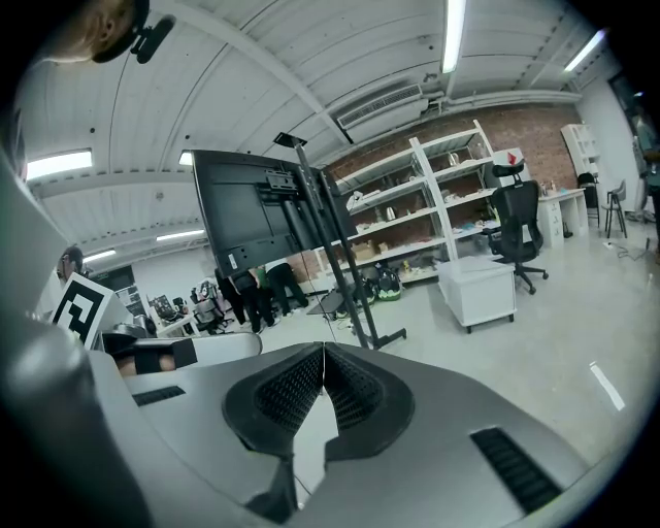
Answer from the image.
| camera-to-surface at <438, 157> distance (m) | 2.0 |
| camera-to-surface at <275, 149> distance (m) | 2.3 |
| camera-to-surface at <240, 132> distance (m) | 1.6 |
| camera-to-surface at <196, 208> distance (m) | 2.8 |
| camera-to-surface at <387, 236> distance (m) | 2.7 |
